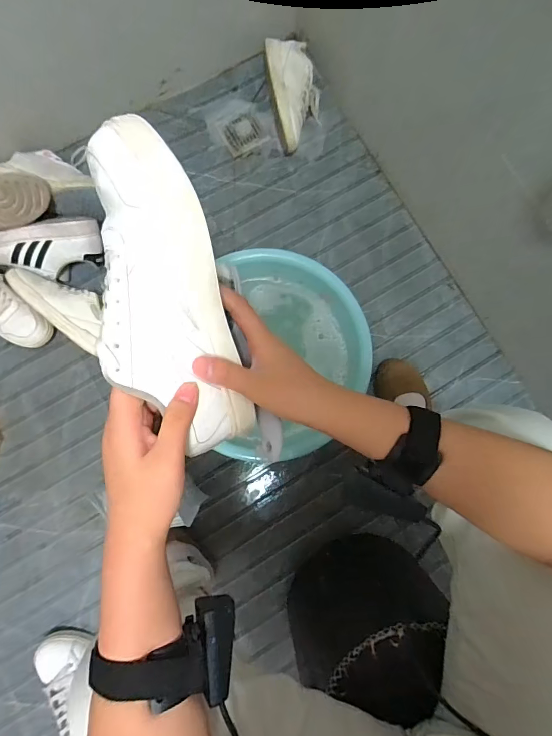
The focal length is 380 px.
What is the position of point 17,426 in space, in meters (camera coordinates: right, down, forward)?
(-0.521, 0.118, 0.768)

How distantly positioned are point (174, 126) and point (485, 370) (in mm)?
856

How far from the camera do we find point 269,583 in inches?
29.56

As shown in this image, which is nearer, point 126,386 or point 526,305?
point 126,386

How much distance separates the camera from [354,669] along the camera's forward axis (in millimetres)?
480

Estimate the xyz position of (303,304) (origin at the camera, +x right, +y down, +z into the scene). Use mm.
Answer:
(54, -125, 748)

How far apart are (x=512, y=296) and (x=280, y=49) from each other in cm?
69.2

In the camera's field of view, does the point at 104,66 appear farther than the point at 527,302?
Yes

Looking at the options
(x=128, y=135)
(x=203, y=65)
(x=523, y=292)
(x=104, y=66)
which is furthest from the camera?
(x=203, y=65)

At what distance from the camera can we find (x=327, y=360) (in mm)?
740

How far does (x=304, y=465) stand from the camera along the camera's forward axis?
2.489ft

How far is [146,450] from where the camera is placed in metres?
0.267

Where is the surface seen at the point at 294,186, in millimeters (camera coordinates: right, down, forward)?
(42, -406, 850)

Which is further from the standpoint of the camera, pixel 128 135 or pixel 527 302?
pixel 527 302

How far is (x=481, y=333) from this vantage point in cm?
80.5

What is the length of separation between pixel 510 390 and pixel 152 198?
77.8 centimetres

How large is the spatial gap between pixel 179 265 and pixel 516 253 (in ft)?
2.077

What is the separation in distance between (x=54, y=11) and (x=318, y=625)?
1135 millimetres

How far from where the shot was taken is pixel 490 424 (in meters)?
0.388

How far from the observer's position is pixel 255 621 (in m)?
0.738

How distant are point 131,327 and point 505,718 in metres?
0.506

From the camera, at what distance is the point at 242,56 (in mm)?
847

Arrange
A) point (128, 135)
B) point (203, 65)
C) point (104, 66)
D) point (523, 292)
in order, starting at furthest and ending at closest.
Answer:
point (203, 65) → point (104, 66) → point (523, 292) → point (128, 135)
